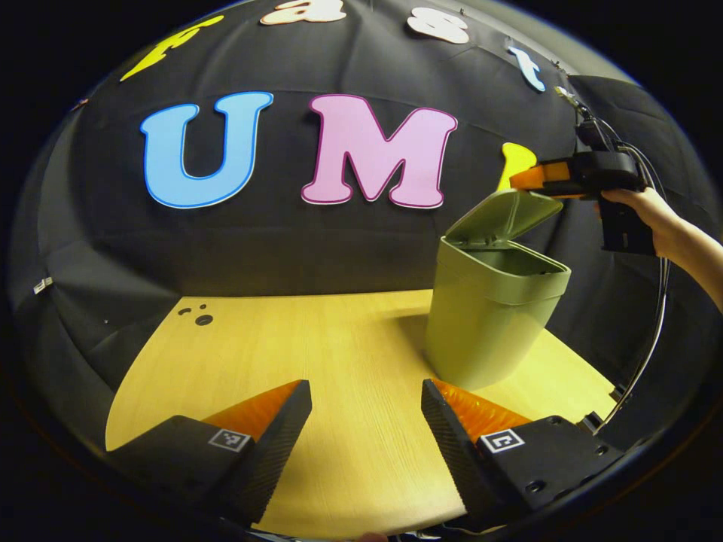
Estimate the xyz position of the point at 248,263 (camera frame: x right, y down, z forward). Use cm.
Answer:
(-29.6, -2.5, 58.2)

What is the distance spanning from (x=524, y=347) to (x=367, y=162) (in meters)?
0.54

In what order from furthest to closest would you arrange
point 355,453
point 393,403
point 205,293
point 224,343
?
point 205,293 → point 224,343 → point 393,403 → point 355,453

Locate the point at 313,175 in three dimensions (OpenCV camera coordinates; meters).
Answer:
(-0.104, -0.237, 0.479)

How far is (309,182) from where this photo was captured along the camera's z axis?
48.8 centimetres

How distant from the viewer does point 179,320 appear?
1.717ft

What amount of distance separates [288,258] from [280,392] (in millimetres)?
508

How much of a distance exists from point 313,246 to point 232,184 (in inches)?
10.40

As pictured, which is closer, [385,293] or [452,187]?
[452,187]

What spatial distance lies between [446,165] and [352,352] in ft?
1.79

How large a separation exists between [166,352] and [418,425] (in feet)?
1.86

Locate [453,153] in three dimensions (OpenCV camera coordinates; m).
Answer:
(0.224, -0.333, 0.501)

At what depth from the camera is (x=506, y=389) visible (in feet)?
1.25

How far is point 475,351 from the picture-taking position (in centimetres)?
33.9

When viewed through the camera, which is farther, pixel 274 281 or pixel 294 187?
pixel 274 281

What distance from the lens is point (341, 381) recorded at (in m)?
0.41

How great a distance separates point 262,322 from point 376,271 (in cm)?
34.6

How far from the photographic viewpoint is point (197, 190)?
423 millimetres

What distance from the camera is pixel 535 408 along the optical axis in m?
0.32

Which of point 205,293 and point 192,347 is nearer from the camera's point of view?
point 192,347

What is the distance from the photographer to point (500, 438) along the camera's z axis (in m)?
0.06

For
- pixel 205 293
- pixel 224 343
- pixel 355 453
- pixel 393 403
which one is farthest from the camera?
pixel 205 293

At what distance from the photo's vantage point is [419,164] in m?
0.51
